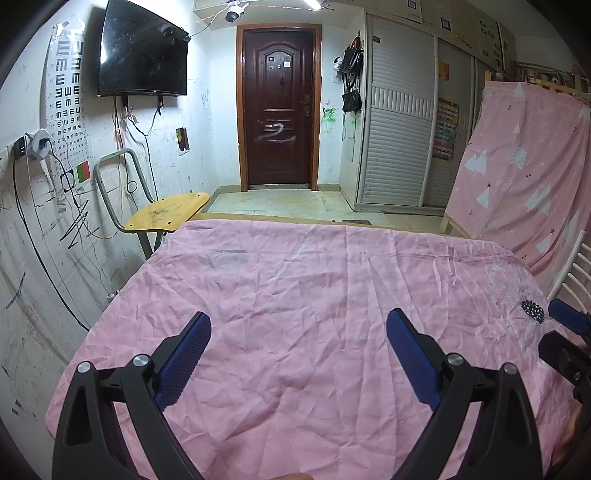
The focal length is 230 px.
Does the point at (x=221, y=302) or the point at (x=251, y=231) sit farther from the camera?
the point at (x=251, y=231)
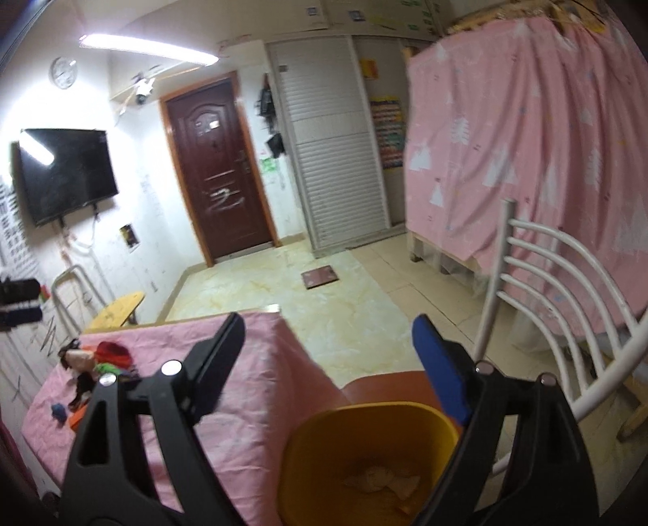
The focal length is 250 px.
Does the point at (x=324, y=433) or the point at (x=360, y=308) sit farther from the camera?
the point at (x=360, y=308)
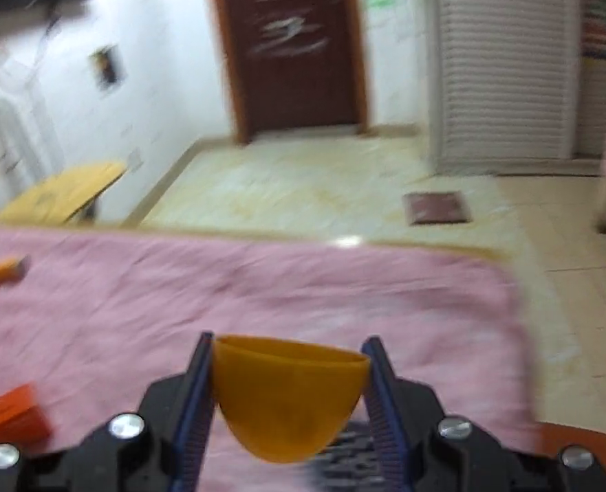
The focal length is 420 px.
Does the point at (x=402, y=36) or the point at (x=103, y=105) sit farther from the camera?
the point at (x=402, y=36)
